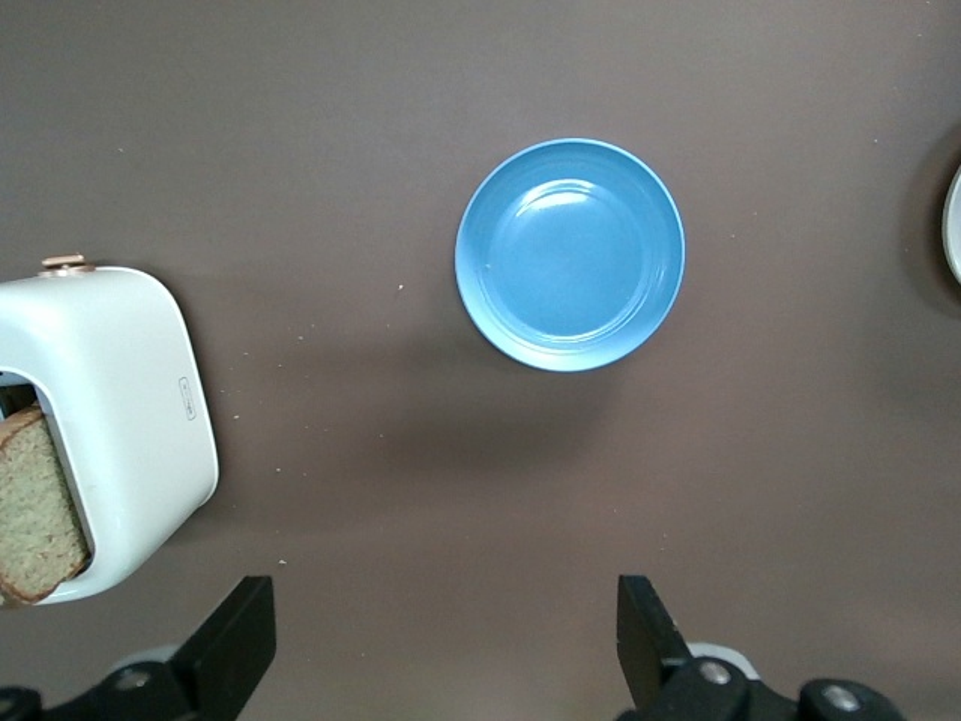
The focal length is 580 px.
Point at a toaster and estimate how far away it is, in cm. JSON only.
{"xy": [95, 341], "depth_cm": 39.3}
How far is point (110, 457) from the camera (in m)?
0.394
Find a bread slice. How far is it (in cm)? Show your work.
Location: (45, 552)
Edges: (45, 418), (45, 597)
Size in the image = 597 - 418 = 179 px
Actual size ≈ 11.3 cm
Depth = focal length × actual size / size in the image = 580 × 11.3 / 179 = 36.6 cm
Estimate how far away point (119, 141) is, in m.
0.485
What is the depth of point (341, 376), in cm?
54.3
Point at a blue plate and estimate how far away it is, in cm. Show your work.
Location: (568, 259)
Edges: (569, 140), (569, 370)
Size in the image = 370 - 140 = 230 px
Actual size ≈ 19.6 cm
Depth = focal length × actual size / size in the image = 580 × 19.6 / 230 = 49.4 cm
